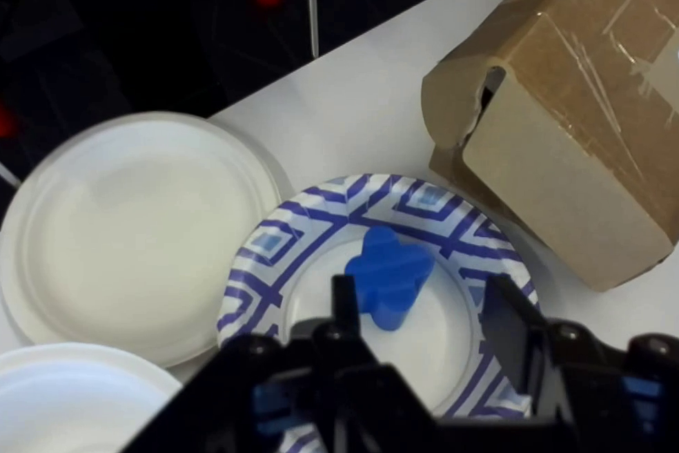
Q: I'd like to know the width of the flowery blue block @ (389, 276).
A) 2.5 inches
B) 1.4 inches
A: B
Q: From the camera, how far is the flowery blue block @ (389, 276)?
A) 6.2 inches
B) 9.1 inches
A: B
